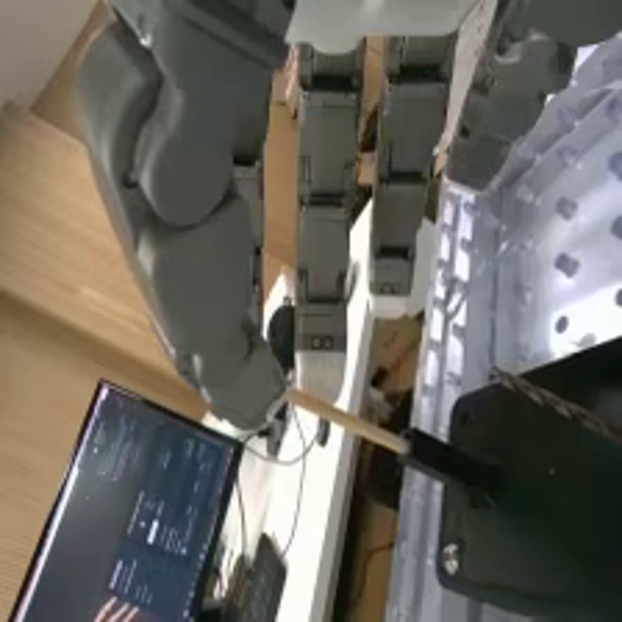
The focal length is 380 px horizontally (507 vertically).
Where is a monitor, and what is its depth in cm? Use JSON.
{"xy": [131, 528], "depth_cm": 75.7}
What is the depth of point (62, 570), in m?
0.73
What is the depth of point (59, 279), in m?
2.27
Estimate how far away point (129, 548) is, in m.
0.75
